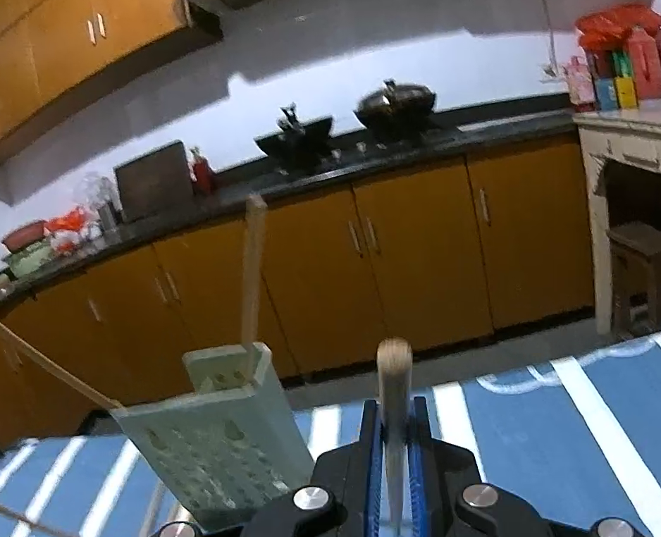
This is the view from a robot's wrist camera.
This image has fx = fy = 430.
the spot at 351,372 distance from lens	65.8 in.
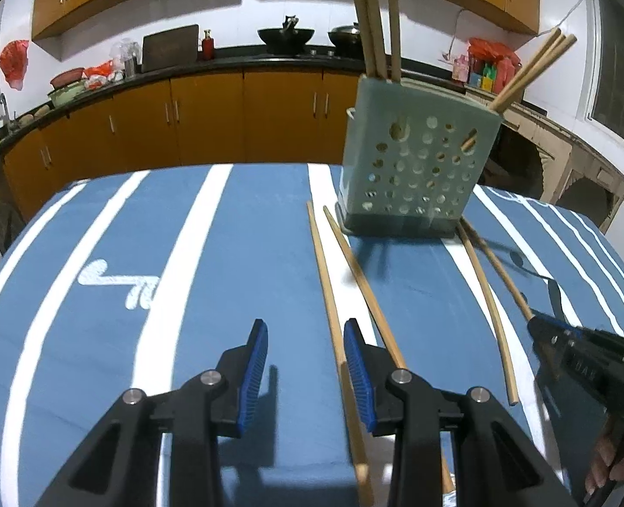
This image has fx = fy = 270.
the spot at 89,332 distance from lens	5.6 in.
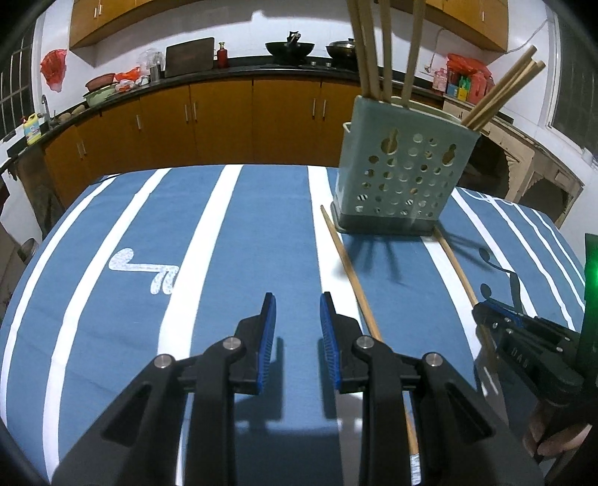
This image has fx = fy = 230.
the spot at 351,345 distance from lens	3.1 in.
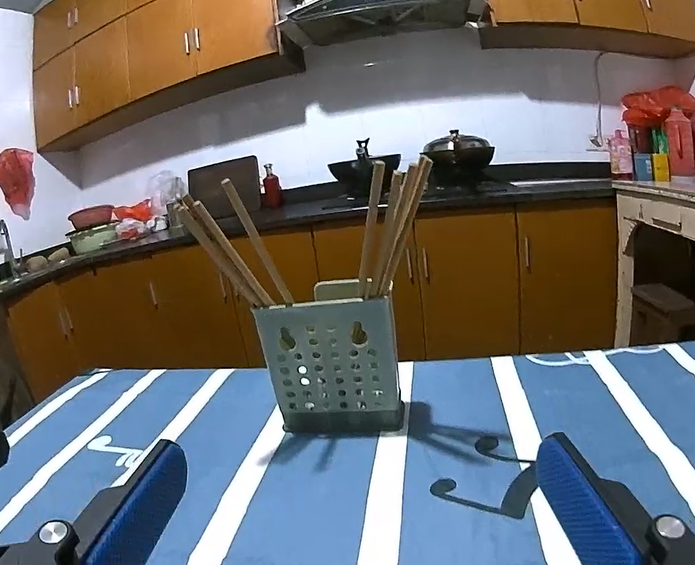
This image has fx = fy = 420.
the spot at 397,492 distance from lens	12.5 in.
